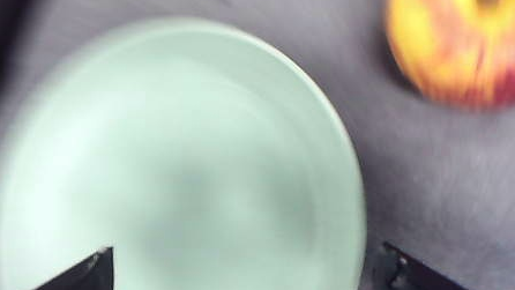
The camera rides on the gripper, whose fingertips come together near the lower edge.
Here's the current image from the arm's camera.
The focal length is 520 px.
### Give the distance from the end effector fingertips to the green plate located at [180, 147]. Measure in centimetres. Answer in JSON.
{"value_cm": 16.5}

